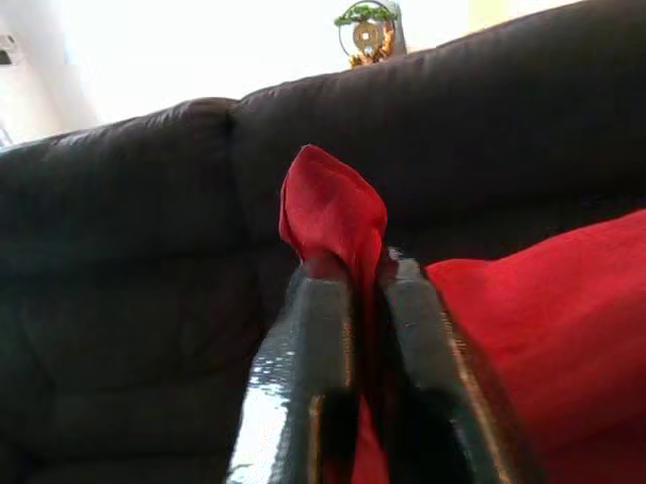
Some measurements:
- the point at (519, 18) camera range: 47.2 cm
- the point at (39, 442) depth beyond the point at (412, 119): 27.9 cm
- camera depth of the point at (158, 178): 56.6 cm
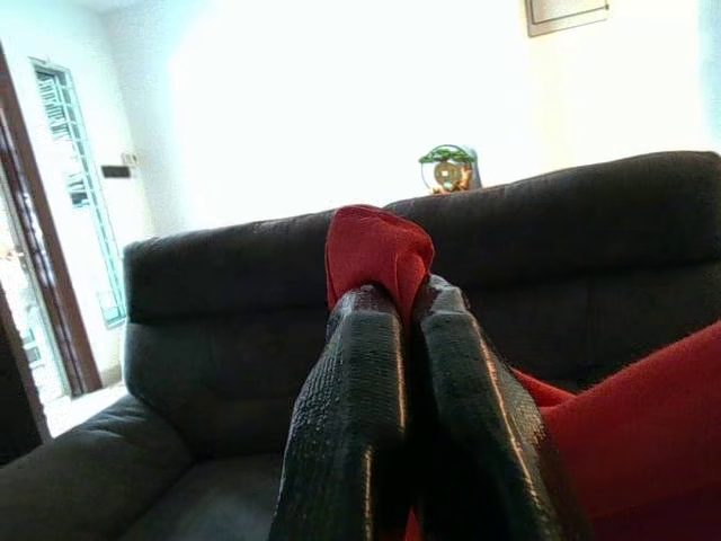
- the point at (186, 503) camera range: 85.9 cm
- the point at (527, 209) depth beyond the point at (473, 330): 84.9 cm
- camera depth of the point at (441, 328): 6.8 cm
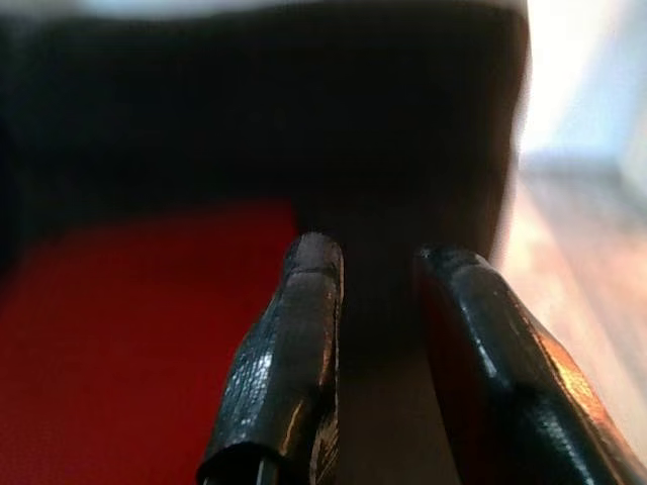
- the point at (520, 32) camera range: 43.8 cm
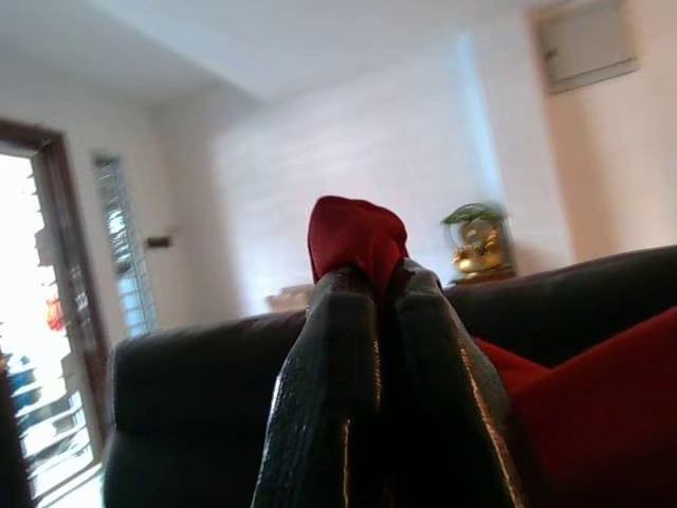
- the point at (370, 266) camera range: 8.3 cm
